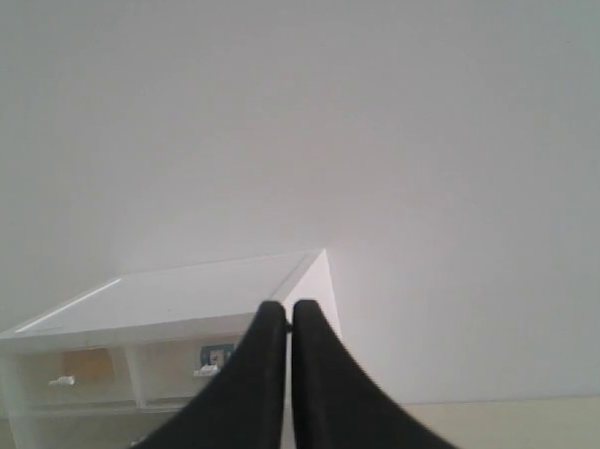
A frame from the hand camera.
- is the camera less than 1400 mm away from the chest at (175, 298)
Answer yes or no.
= Yes.
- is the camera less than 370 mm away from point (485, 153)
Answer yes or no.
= No.
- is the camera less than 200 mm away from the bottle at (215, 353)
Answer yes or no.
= No.
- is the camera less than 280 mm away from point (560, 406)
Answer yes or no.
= No.
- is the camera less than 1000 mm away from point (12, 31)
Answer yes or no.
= Yes.
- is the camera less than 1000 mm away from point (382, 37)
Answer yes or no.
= Yes.
